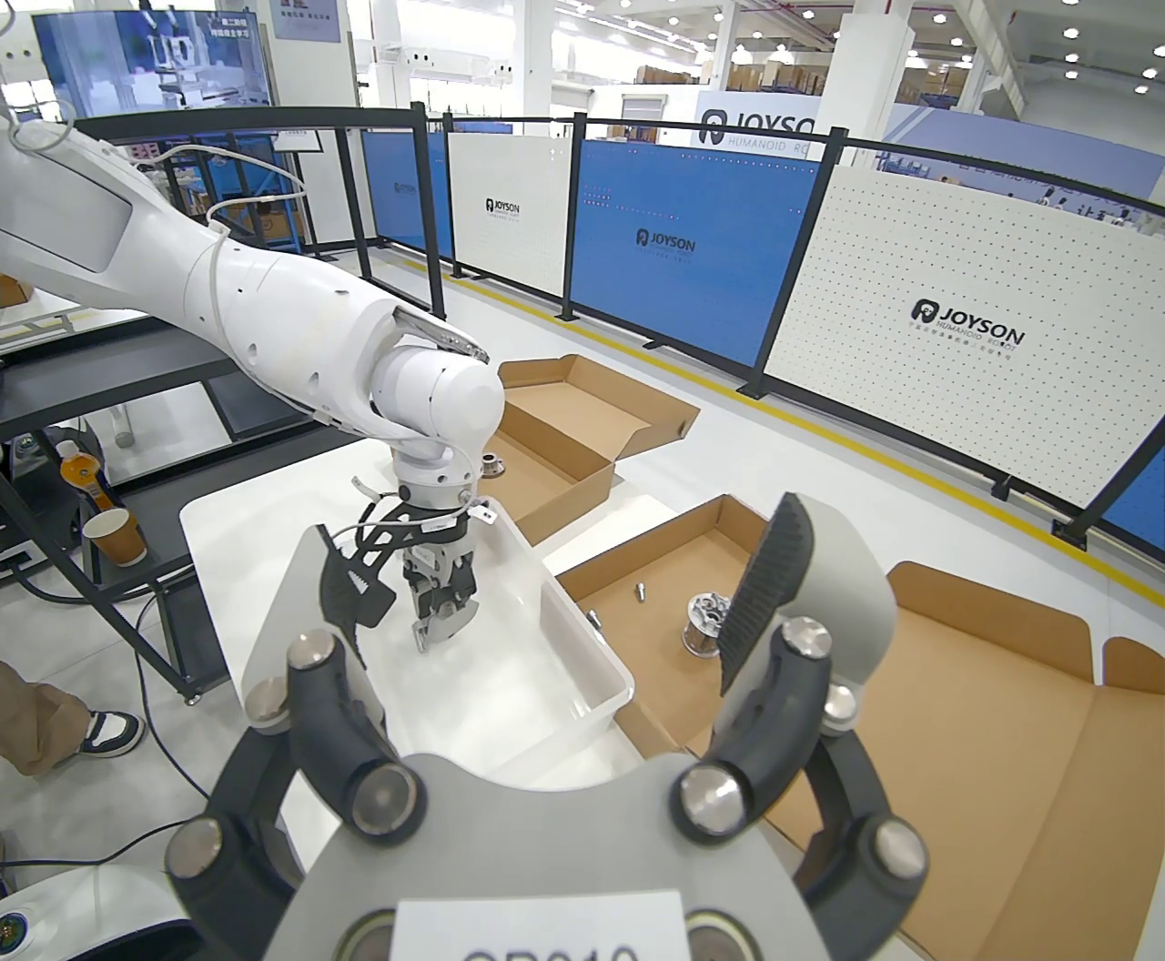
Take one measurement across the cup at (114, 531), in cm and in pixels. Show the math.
True size ≈ 10.8 cm
Edge pixels: (97, 514), (141, 559)
Apparent size = √((141 - 97)² + (559 - 514)²) = 63 px
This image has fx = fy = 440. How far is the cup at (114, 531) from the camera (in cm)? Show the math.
Depth = focal length × true size / apparent size = 440 × 10.8 / 63 = 75.4 cm
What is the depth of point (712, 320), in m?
2.15
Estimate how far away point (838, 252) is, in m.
1.67
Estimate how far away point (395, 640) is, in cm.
47.6
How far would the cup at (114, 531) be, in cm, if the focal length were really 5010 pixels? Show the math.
Depth = focal length × true size / apparent size = 5010 × 10.8 / 63 = 858.9 cm
